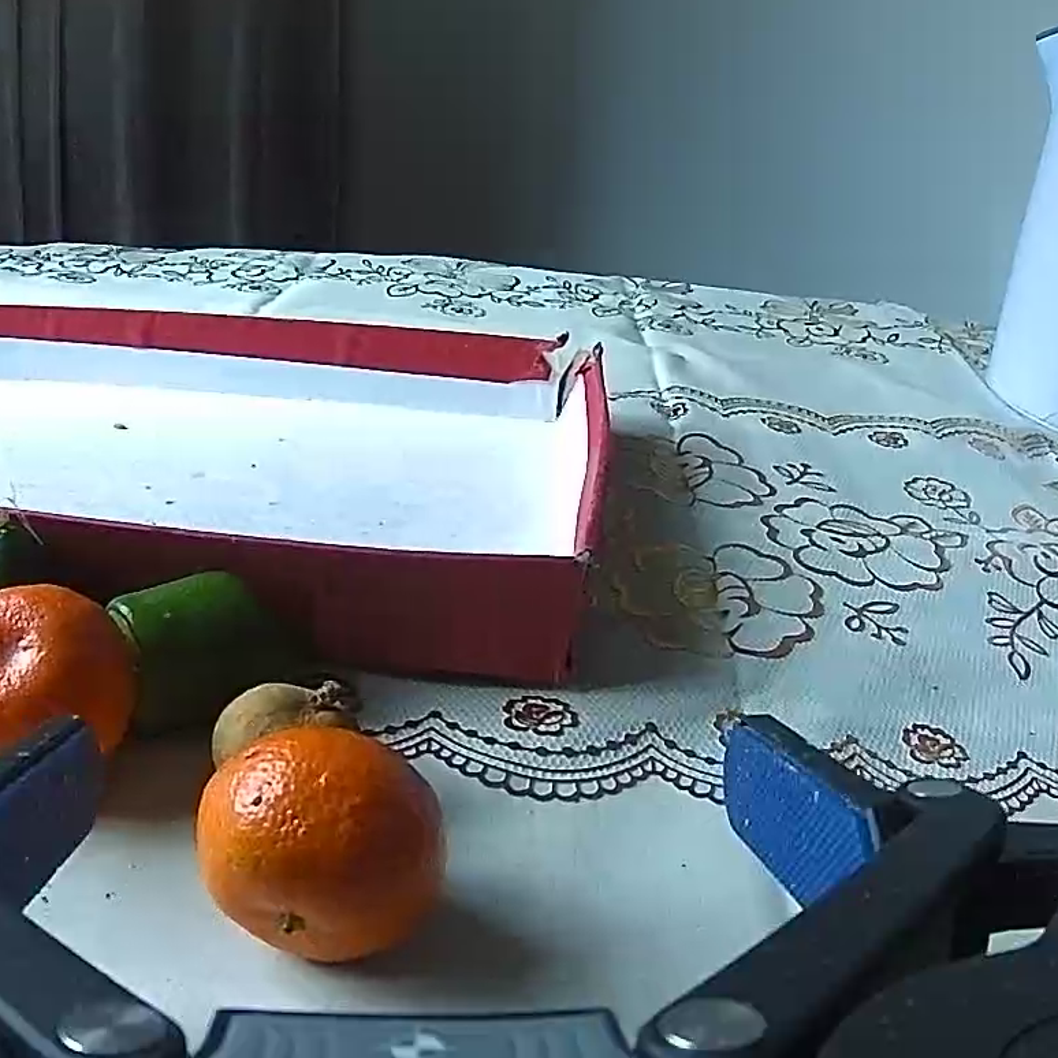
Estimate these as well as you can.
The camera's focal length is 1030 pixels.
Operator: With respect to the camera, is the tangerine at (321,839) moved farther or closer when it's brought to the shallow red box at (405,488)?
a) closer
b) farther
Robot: b
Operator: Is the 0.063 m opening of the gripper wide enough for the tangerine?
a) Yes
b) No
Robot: a
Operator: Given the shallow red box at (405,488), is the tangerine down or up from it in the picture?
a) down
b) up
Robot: a
